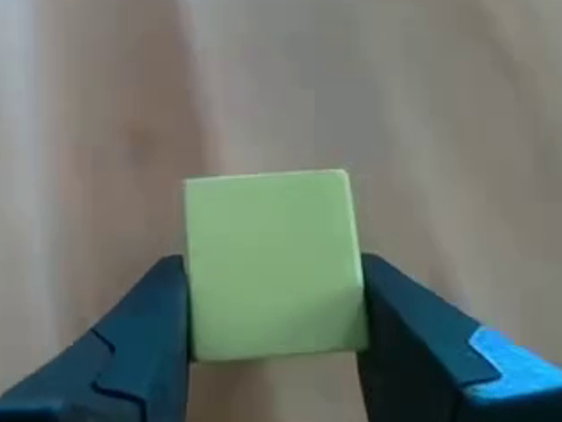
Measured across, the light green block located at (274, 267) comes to 0.028 metres.
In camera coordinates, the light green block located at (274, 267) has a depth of 0.095 metres.
